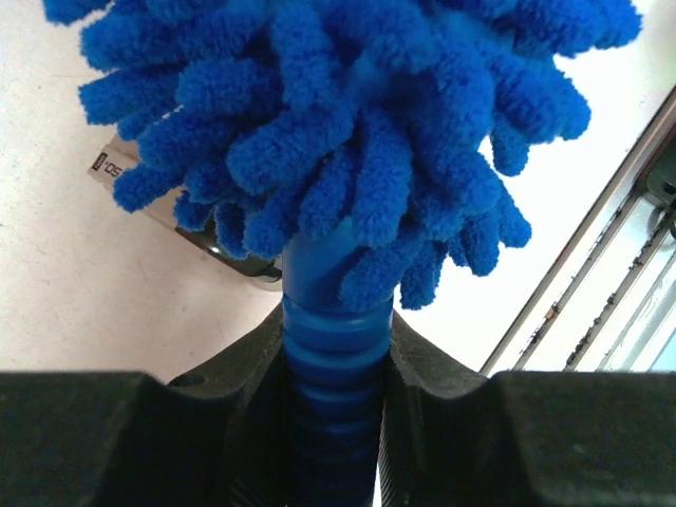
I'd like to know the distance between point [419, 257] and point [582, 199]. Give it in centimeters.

26.0 centimeters

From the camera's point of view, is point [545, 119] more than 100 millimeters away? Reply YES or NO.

NO

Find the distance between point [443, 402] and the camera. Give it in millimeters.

54 millimeters

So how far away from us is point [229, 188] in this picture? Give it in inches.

3.4 inches

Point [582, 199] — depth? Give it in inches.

11.7 inches

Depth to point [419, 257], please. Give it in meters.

0.096 meters

